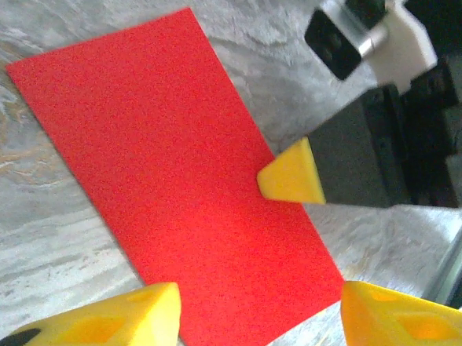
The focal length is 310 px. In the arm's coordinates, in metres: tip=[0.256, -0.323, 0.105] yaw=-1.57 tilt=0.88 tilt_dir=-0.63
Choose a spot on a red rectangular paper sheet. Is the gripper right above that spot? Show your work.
Red rectangular paper sheet: at (138, 105)
Spot straight below the gripper: (163, 281)
Offset right in the picture ≈ -0.022 m
Offset up in the picture ≈ 0.094 m
Picture right, in the arm's axes = (cos(yaw), sin(yaw)) = (cos(-1.57), sin(-1.57)) = (0.001, -1.000)
Picture up, in the arm's axes = (-sin(yaw), cos(yaw)) = (1.000, 0.001)
Move = offset right × picture right + offset up × picture up = -0.022 × (0.001, -1.000) + 0.094 × (1.000, 0.001) = (0.094, 0.022) m
Target = tip + move = (0.256, -0.323) + (0.094, 0.022) = (0.350, -0.301) m
Length of the move = √(0.094² + 0.022²) = 0.097 m
Lined up (within 0.02 m)? 0.097 ≥ 0.02, so no
